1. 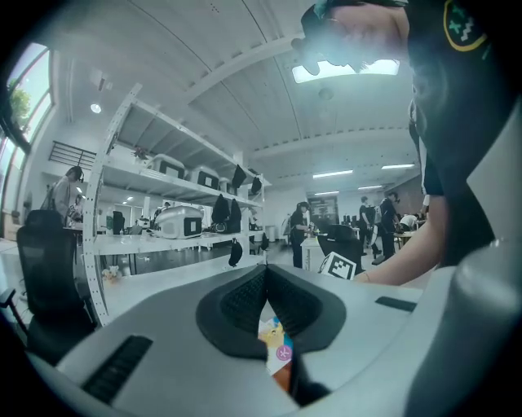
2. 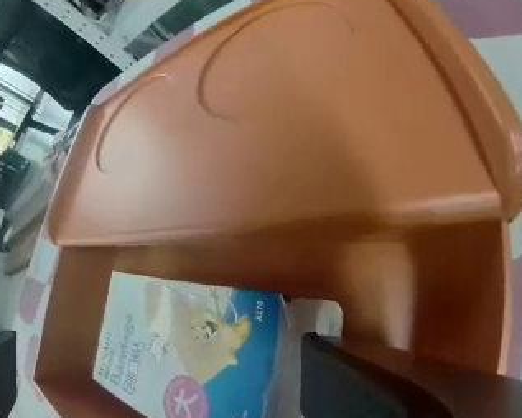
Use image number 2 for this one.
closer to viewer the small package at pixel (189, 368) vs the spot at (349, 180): the spot at (349, 180)
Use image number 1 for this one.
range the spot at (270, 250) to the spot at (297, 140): 12ft
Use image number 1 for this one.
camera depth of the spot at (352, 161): 11ft
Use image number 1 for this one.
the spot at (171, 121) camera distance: 2ft
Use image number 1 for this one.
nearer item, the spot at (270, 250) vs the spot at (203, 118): the spot at (203, 118)
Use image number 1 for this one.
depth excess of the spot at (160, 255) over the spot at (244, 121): 3ft
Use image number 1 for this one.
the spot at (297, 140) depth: 8ft
